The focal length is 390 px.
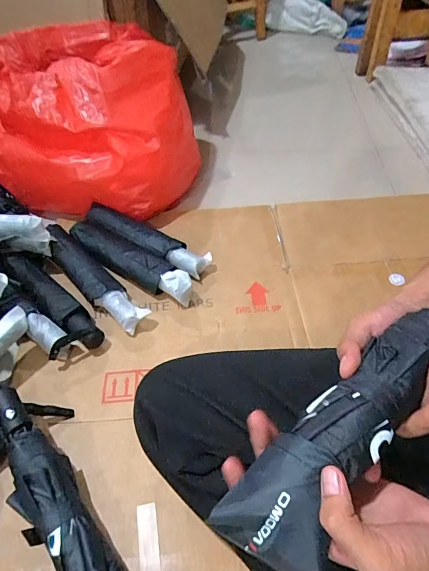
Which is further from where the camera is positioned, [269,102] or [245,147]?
[269,102]

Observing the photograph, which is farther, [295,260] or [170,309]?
[295,260]

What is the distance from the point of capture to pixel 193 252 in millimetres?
729

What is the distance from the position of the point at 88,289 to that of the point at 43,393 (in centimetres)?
18.1

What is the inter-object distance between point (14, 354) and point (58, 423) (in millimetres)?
156

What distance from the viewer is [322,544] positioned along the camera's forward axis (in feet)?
0.826

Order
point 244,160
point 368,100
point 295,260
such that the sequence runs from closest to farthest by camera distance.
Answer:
point 295,260, point 244,160, point 368,100

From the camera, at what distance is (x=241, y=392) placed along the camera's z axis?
0.416 m

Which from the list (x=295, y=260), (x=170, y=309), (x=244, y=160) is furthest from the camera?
(x=244, y=160)

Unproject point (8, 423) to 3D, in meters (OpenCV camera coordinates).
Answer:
(-0.252, 0.169, 0.474)

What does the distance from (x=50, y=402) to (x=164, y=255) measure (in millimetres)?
303

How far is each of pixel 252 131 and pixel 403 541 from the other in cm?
110.1

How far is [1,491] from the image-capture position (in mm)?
486

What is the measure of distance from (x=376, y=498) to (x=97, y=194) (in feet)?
2.240

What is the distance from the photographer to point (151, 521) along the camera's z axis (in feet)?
1.521

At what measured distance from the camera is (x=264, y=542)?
0.265 m

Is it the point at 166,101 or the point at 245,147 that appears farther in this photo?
the point at 245,147

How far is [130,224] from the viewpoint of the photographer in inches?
29.70

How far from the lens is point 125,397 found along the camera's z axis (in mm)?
568

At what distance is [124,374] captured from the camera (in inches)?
23.18

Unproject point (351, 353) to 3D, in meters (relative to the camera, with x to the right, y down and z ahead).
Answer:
(0.110, 0.054, 0.311)

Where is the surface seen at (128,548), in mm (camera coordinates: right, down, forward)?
(-99, 303, 446)

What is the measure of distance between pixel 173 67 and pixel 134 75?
13.7cm
